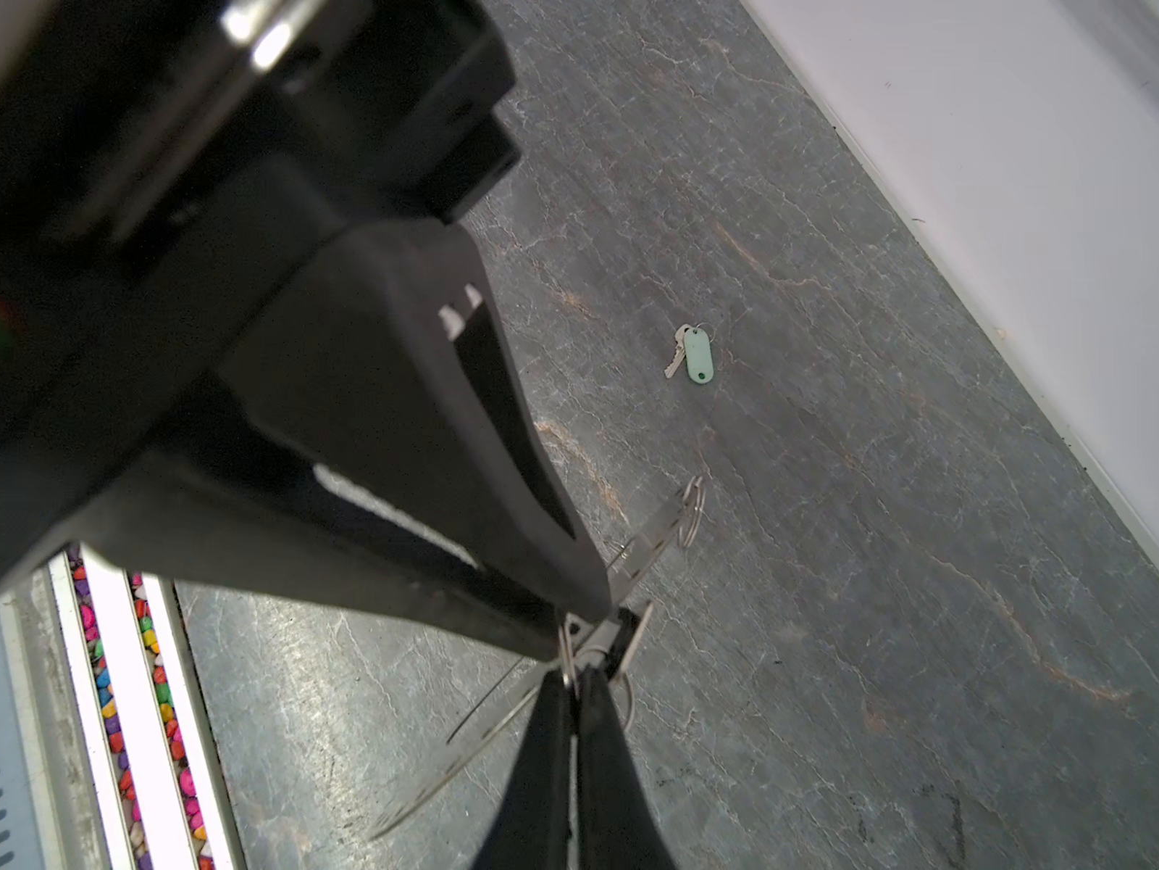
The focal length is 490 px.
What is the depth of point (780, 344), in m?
0.44
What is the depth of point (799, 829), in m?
0.33
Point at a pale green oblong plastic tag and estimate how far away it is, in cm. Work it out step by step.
Position in the image: (699, 346)
Opposite edges: (695, 327), (701, 383)
Span in the image = sqrt((701 - 695)^2 + (383 - 327)^2) = 56 px
Actual span ≈ 4.7 cm
Distance from the camera = focal length * actual span / span in the image = 490 * 4.7 / 56 = 41.1 cm
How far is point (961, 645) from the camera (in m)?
0.38
